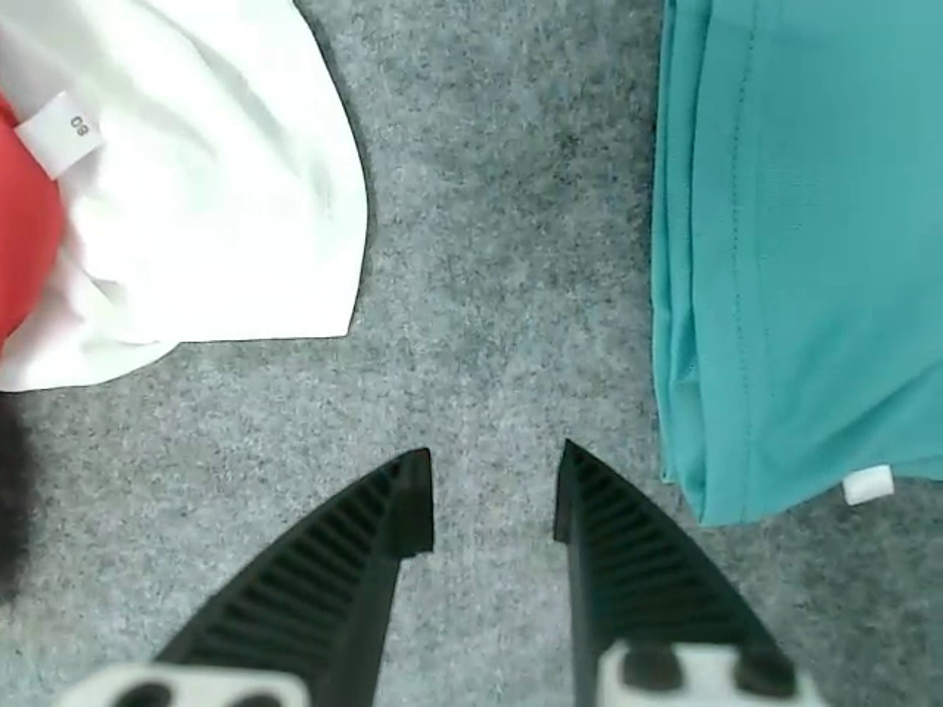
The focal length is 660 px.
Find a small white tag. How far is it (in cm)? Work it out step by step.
Pixel: (870, 483)
Endpoints: (844, 491), (893, 477)
Apparent size = sqrt((893 - 844)^2 + (491 - 477)^2) = 51 px
Actual size ≈ 1.5 cm
Depth = focal length * actual size / apparent size = 660 * 1.5 / 51 = 19.4 cm
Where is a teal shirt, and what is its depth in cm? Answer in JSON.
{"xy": [796, 251], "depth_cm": 19.2}
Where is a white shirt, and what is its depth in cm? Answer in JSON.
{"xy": [193, 193], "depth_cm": 17.8}
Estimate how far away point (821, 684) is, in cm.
22.2
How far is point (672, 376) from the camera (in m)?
0.197
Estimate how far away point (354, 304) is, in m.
0.201
